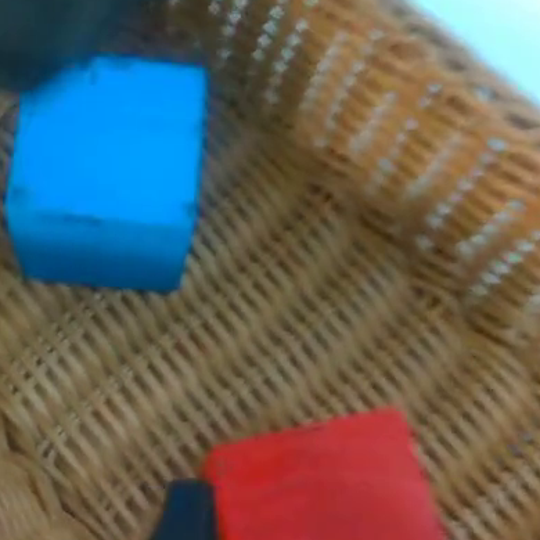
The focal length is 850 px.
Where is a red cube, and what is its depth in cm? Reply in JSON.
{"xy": [331, 535], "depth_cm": 19.5}
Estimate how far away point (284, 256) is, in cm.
27.5
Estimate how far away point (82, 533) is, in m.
0.24
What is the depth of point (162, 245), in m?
0.23
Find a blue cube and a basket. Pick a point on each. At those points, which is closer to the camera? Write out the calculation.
Blue cube: pixel (103, 191), depth ~ 22.3 cm
Basket: pixel (402, 237), depth ~ 27.3 cm
Depths: 22.3 < 27.3
Answer: blue cube
